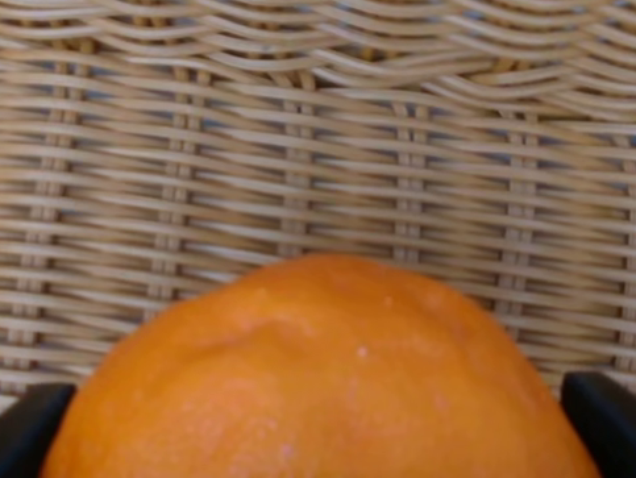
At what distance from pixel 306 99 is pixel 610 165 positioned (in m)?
0.07

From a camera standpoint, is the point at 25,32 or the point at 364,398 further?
the point at 25,32

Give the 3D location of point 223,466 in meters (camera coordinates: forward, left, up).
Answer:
(0.083, 0.010, -0.023)

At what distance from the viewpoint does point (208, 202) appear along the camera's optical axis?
17.0cm

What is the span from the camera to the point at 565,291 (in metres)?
0.17

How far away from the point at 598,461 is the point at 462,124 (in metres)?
0.08

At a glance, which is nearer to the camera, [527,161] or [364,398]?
[364,398]

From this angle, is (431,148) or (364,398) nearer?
(364,398)

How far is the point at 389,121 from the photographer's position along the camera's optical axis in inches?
6.77

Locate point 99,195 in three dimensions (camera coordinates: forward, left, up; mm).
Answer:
(170, 47, 9)

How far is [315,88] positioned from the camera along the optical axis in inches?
6.78

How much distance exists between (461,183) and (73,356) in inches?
3.58

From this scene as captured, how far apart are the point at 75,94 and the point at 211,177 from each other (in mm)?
34

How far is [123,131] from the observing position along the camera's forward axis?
0.560 ft

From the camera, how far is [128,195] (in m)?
0.17

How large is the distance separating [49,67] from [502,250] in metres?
0.10

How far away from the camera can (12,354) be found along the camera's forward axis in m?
0.17

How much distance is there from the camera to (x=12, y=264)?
0.555 ft

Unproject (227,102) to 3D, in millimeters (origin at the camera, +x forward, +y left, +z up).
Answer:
(172, 20, 30)

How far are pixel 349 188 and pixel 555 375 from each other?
59 mm

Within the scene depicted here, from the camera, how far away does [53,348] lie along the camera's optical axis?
0.17 m
